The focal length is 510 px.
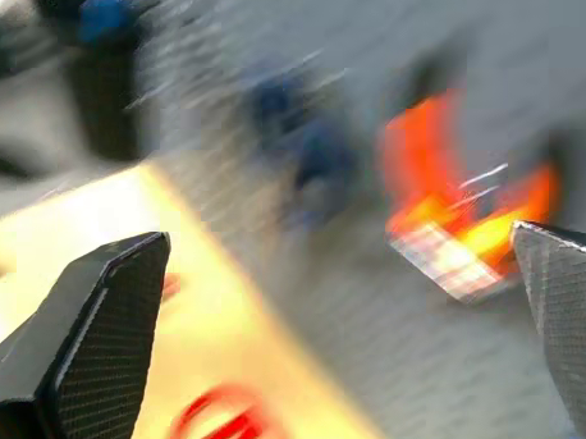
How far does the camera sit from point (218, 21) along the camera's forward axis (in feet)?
1.182

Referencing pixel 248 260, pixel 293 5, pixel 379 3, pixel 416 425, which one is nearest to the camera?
pixel 379 3

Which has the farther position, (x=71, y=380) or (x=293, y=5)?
(x=293, y=5)

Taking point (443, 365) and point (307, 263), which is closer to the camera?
point (443, 365)

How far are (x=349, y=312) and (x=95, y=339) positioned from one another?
312 mm

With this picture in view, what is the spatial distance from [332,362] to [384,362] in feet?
0.266

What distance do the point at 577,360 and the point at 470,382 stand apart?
215 mm

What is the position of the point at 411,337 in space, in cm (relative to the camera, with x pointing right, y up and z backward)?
(7.3, -7.3, -31.3)

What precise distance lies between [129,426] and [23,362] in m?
0.025

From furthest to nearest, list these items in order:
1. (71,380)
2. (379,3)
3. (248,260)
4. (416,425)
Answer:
(248,260)
(416,425)
(379,3)
(71,380)

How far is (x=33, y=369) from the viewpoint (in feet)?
0.199

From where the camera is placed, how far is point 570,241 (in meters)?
0.084

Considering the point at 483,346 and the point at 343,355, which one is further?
the point at 343,355

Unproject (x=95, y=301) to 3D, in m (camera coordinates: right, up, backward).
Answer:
(-0.028, -0.011, -0.071)

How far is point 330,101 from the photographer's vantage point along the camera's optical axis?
0.910 feet

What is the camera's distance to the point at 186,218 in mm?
590

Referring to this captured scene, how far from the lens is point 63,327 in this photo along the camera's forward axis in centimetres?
6.6

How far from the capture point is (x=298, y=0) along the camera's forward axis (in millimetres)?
278

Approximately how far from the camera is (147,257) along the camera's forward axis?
0.091m

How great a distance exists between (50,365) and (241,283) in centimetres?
45.5

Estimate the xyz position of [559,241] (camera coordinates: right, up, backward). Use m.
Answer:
(0.047, -0.004, -0.087)

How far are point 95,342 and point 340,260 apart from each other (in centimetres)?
28.3

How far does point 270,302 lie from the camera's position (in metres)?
0.480
